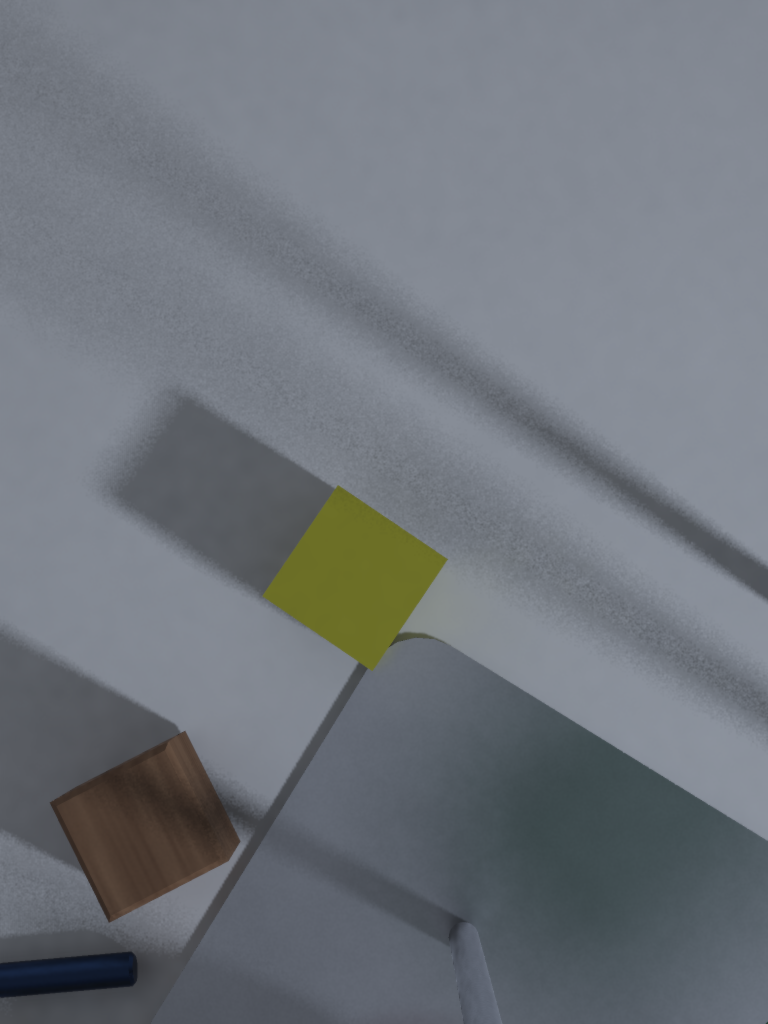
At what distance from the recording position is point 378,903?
0.382 meters

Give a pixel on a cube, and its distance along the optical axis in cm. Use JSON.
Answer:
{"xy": [146, 826], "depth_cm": 35.3}

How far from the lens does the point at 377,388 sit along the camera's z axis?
1.286 ft

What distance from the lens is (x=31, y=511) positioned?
0.390 metres

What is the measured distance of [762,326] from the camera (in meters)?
0.393

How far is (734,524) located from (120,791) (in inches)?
6.79

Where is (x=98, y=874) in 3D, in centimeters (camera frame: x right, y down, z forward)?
(-6.8, 8.7, 35.3)

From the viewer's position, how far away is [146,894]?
35.2cm

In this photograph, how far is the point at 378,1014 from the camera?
1.249 ft

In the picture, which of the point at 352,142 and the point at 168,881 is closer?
the point at 168,881

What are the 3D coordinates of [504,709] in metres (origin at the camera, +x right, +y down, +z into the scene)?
(0.032, 0.052, 0.385)

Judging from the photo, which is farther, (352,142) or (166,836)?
(352,142)

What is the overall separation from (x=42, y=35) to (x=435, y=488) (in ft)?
0.533

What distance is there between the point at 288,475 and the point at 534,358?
0.238 feet

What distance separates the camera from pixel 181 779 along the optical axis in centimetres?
35.4

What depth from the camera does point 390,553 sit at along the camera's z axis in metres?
0.363
